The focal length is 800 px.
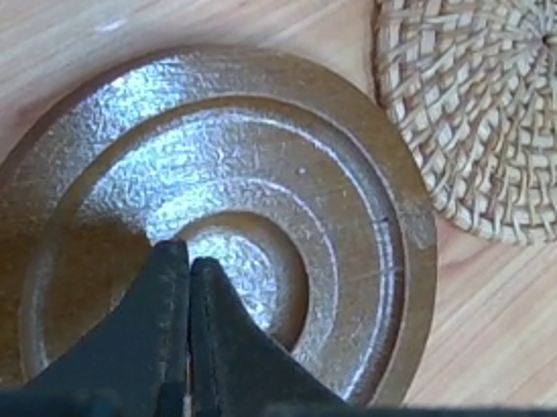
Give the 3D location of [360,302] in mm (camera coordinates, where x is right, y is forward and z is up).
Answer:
(18, 188, -21)

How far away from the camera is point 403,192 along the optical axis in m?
0.186

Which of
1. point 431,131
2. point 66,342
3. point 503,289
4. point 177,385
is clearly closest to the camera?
point 177,385

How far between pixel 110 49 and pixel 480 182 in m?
0.100

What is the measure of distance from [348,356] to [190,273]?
7.1 centimetres

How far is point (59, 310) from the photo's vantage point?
0.153 metres

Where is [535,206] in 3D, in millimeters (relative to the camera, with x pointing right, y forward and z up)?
(67, 216, 1)

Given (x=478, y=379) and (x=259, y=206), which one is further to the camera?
(x=478, y=379)

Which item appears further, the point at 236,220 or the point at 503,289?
the point at 503,289

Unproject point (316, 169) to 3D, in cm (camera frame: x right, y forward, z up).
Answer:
(0.8, 17.5, 0.9)

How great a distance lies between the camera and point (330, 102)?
0.172 meters

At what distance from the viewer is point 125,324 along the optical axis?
0.101 meters

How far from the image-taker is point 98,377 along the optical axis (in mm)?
84

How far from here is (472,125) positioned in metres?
0.201

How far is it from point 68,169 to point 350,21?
0.249 feet

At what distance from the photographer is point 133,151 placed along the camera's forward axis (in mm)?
154

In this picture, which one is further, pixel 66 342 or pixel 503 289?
pixel 503 289

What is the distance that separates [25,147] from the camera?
14.7 cm

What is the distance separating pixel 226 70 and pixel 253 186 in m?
0.025

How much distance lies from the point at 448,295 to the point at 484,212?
0.024 metres

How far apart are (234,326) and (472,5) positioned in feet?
0.402

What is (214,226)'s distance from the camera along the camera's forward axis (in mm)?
167

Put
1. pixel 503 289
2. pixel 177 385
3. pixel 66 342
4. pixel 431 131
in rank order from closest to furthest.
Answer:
pixel 177 385
pixel 66 342
pixel 431 131
pixel 503 289
